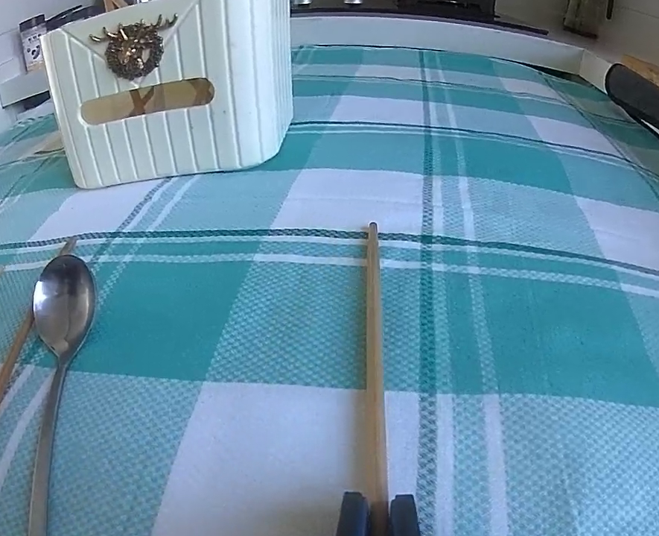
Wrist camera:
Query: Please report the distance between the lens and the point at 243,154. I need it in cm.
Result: 29.2 cm
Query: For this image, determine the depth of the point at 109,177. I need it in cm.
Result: 29.8 cm
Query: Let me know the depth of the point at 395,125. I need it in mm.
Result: 361 mm
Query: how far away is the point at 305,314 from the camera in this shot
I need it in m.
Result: 0.183 m
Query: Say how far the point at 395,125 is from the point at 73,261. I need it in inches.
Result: 10.4 in
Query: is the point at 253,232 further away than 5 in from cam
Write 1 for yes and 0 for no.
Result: 1
